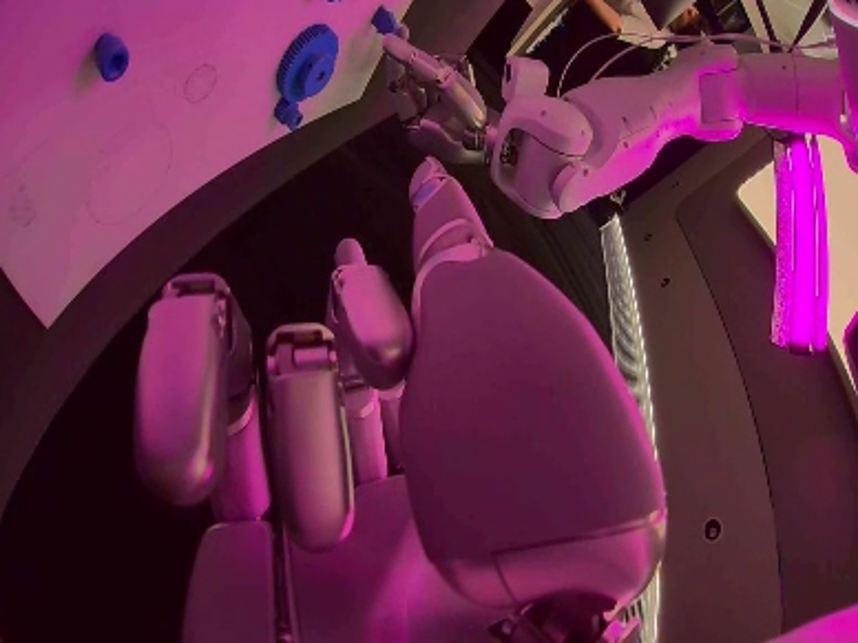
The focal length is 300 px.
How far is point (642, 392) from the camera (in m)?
1.460
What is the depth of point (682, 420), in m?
1.172
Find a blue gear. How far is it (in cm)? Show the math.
Pixel: (308, 65)
Edges: (285, 98), (331, 30)
Apparent size = sqrt((331 - 285)**2 + (98 - 30)**2) = 82 px
Physical size ~ 5.9 cm
Distance from the camera = focal length * physical size / apparent size = 300 * 5.9 / 82 = 21.6 cm
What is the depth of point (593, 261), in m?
2.258
